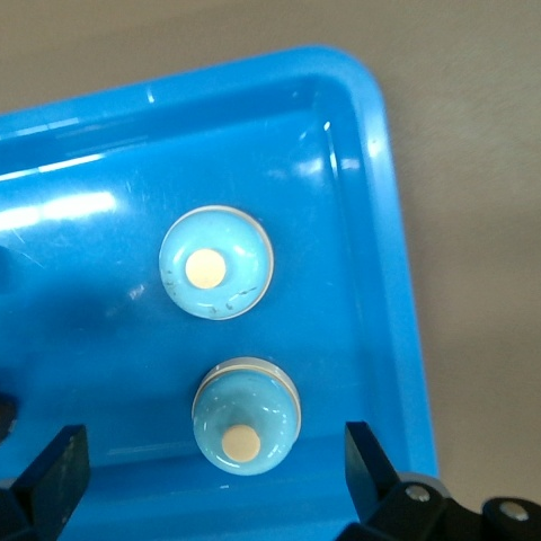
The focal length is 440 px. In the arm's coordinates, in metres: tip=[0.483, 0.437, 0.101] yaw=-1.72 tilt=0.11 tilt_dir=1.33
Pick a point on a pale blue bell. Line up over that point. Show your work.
Pale blue bell: pixel (245, 416)
Going straight down, the gripper lands at: (241, 360)
Offset right in the picture ~ 0.004 m
Offset up in the picture ~ -0.022 m
Picture right, in the arm's axes = (cos(yaw), sin(yaw)) = (cos(-1.72), sin(-1.72)) = (-0.149, -0.989)
Picture up, in the arm's axes = (-sin(yaw), cos(yaw)) = (0.989, -0.149)
Move = offset right * picture right + offset up * picture up = 0.004 * (-0.149, -0.989) + (-0.022) * (0.989, -0.149) = (-0.022, -0.001) m
Target = tip + move = (0.483, 0.437) + (-0.022, -0.001) = (0.461, 0.436) m
Length of the move = sqrt((-0.022)**2 + (-0.001)**2) = 0.022 m
Lined up before the move (within 0.02 m)? 0.022 >= 0.02, so no
